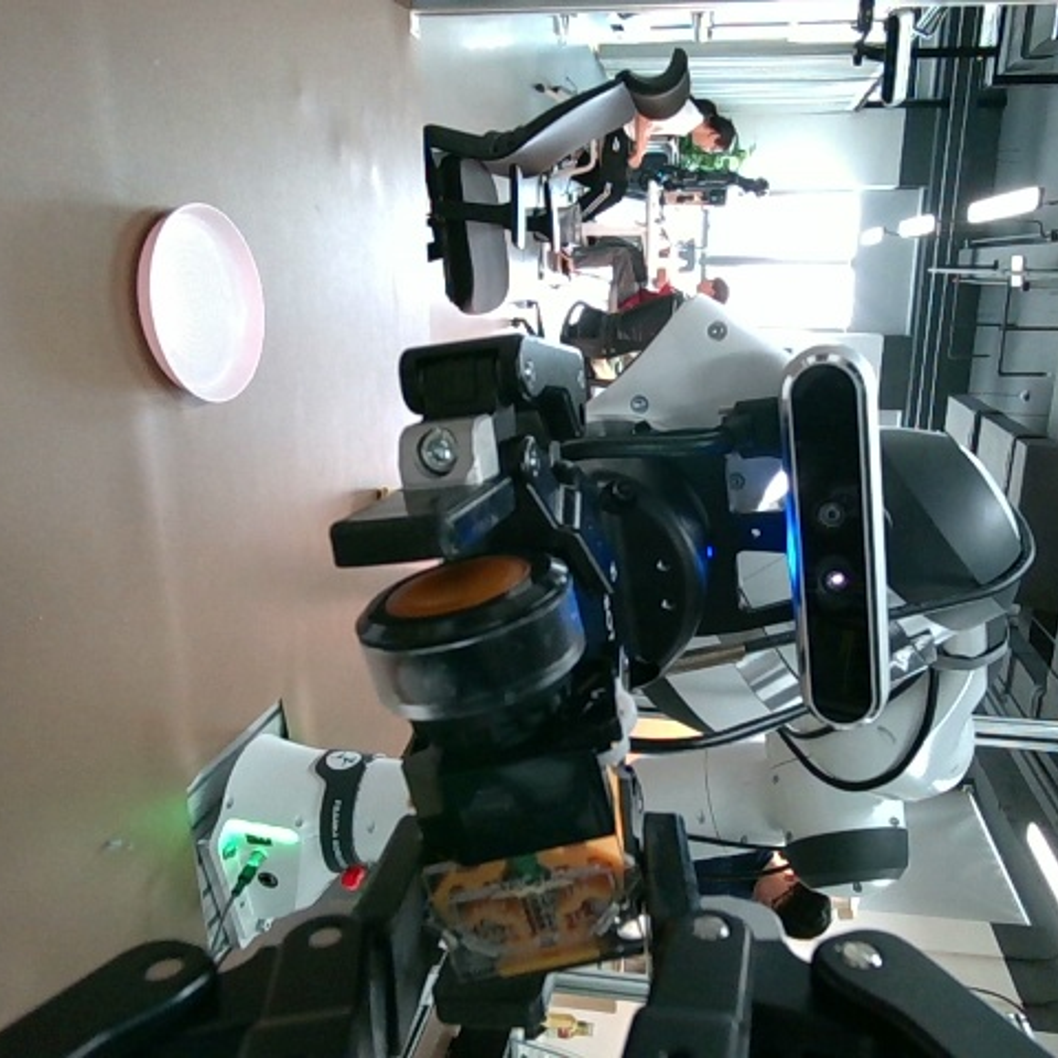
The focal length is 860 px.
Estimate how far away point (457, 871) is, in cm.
14.1
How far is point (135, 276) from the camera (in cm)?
73.0
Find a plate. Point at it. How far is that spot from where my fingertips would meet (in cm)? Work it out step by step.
Where the fingertips would meet: at (541, 861), depth ≈ 16.4 cm
Plate: at (199, 281), depth ≈ 80.7 cm
Ahead = object depth − fingertip depth = 80.7 − 16.4 = 64.3 cm
Right of the fingertips ≈ -36.6 cm
Down from the fingertips ≈ -30.7 cm
Distance = √(ahead² + right² + down²) = √(64.3² + (-36.6)² + (-30.7)²) = 80.1 cm
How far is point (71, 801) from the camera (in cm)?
68.9
